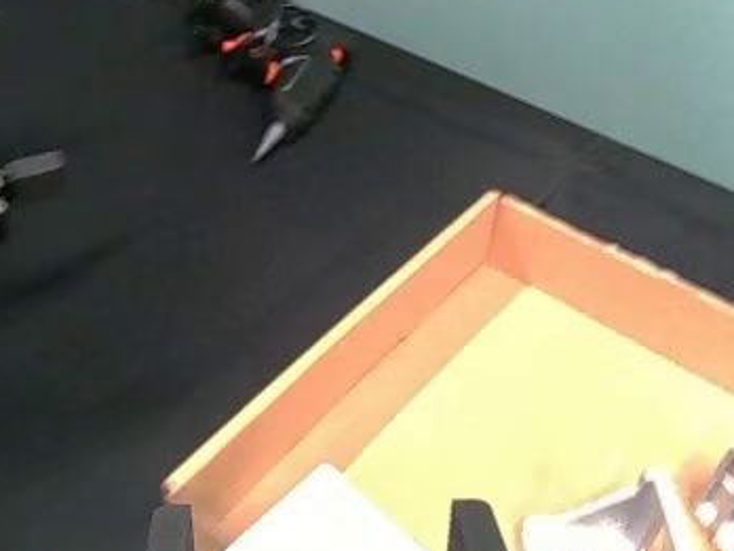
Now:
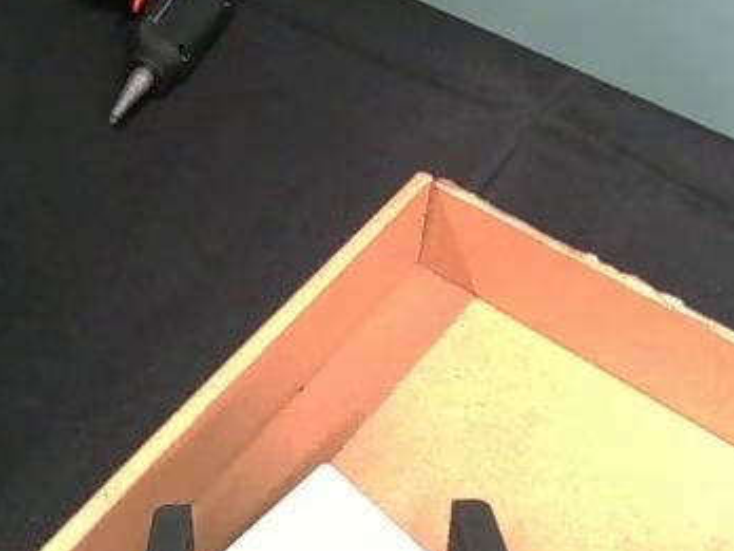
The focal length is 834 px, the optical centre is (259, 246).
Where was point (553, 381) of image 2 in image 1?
[585, 340]
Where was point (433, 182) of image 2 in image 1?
[500, 197]
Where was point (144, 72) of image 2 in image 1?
[280, 125]
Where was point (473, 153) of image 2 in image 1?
[527, 189]
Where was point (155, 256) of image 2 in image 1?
[291, 252]
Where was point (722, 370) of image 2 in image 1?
[704, 325]
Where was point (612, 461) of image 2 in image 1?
[628, 392]
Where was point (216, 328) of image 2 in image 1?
[339, 300]
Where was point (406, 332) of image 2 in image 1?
[477, 306]
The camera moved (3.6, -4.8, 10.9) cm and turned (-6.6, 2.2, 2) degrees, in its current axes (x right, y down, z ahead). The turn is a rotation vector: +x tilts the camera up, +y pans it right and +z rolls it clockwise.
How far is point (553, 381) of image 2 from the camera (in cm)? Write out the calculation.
Same point in image 1: (585, 340)
Lens distortion: small
Without the rotation = (585, 340) rotated by (6.6, -2.2, -2) degrees = (548, 232)
Shift in y = 232 − 381 = -149 px
Pixels from centre = 232 − 246 = -14 px
Depth = (focal length × move down − pixels from centre × move ahead) ÷ shift = (834 × (-4.8) − (-14) × 10.9) ÷ (-149) = (-4003.2 − (-152.6)) ÷ (-149) = -3850.6 ÷ (-149) = 25.8 cm
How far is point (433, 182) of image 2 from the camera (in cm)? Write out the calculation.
Same point in image 1: (500, 197)
Lens distortion: small
Without the rotation = (500, 197) rotated by (6.6, -2.2, -2) degrees = (465, 93)
Shift in y = 93 − 182 = -89 px
Pixels from centre = 93 − 246 = -153 px
Depth = (focal length × move down − pixels from centre × move ahead) ÷ shift = (834 × (-4.8) − (-153) × 10.9) ÷ (-89) = (-4003.2 − (-1667.7)) ÷ (-89) = -2335.5 ÷ (-89) = 26.2 cm
